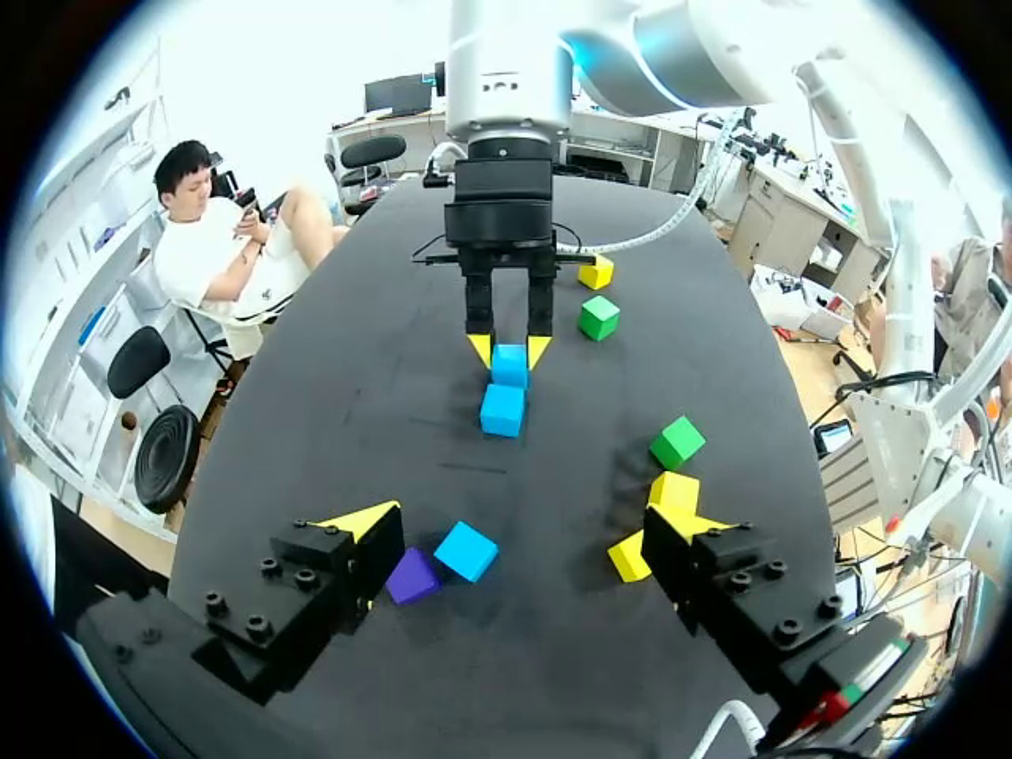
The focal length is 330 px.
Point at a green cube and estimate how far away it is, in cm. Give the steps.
Location: (598, 315)
Edge pixels: (585, 334), (611, 302)
Size in the image = √((611 − 585)² + (334 − 302)²) = 41 px
Real size ≈ 4.3 cm
Depth = focal length × real size ÷ size in the image = 330 × 4.3 ÷ 41 = 34.6 cm
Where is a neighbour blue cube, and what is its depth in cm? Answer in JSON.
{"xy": [511, 372], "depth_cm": 28.2}
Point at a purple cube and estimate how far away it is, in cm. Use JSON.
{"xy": [413, 581], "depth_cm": 17.9}
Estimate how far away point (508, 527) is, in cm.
23.2
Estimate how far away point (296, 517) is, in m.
0.221
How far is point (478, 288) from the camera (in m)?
0.264
